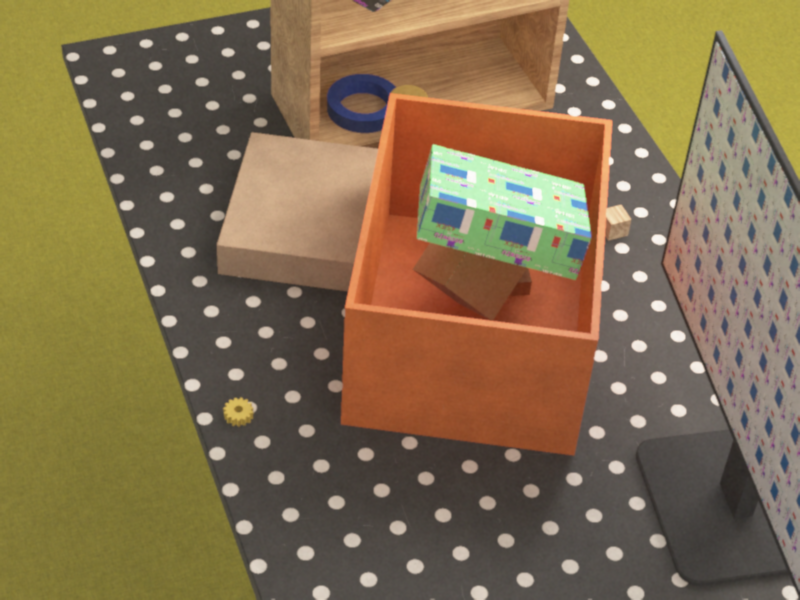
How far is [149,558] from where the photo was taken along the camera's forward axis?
287.0 centimetres

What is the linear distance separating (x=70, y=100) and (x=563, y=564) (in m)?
2.119

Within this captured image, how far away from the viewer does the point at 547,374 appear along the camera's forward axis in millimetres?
1970

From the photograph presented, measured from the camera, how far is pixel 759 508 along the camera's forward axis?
6.629 ft

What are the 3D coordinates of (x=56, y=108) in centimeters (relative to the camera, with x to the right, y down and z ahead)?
(-77.3, -43.1, 367.6)

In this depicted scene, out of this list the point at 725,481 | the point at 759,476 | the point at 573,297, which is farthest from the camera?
the point at 573,297

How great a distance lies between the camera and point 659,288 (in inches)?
89.97

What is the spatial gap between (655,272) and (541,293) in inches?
6.80

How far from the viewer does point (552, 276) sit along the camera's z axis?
228.7 cm

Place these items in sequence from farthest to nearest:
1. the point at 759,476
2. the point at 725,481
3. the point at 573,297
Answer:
the point at 573,297, the point at 725,481, the point at 759,476

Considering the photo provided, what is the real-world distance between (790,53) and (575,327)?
1.966 meters

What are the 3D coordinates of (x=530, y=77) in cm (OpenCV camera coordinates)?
(20.4, -34.8, 255.8)

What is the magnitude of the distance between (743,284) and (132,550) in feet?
4.617

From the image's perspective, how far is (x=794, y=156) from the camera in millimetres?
3688

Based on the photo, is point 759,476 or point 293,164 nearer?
point 759,476

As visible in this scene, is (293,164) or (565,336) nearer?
(565,336)

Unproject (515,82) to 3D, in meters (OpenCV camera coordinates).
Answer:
(0.181, -0.340, 2.558)

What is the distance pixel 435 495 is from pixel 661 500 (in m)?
0.280

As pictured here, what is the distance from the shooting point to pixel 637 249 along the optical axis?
233.6 centimetres

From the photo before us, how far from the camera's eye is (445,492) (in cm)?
202.6

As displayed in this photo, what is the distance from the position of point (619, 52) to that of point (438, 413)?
2.061 meters

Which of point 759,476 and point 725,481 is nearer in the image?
point 759,476

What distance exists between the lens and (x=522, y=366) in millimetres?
1966
